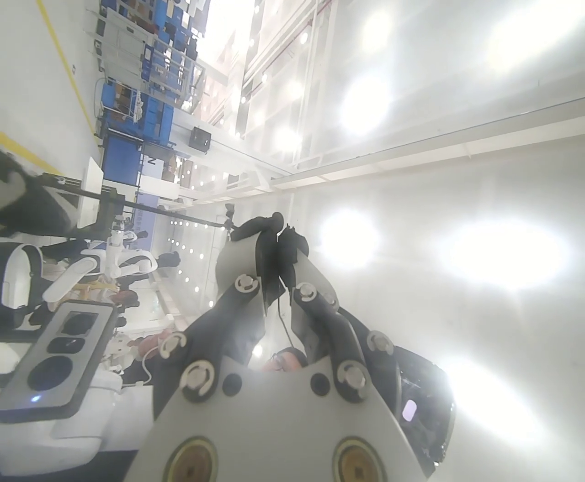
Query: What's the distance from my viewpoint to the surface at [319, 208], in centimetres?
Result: 716.6 centimetres.
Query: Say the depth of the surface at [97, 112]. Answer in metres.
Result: 4.453 metres.
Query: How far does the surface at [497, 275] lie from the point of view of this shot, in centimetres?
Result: 359.7 centimetres.
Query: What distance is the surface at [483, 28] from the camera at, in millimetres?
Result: 3983 millimetres.
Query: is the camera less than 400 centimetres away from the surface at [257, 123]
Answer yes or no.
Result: No.
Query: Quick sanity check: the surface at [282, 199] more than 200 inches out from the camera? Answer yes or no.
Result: Yes.
